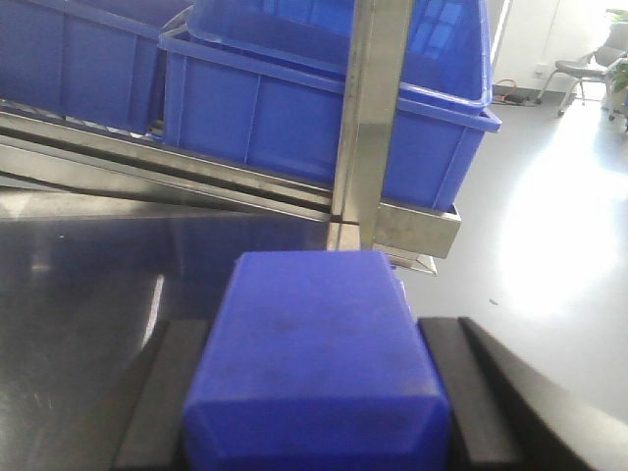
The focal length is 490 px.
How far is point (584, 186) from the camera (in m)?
2.850
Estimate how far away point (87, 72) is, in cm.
71.8
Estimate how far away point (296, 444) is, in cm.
7.5
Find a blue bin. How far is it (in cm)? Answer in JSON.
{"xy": [317, 377], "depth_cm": 8.0}
